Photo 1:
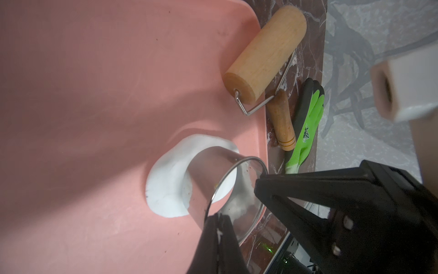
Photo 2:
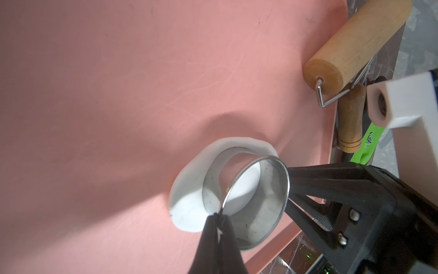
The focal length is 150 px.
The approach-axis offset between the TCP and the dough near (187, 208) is two centimetres.
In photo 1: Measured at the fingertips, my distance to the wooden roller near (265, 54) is fourteen centimetres.
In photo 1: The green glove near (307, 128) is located thirty-one centimetres from the end effector's fingertips.
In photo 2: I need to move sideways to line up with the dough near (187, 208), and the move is two centimetres to the left.
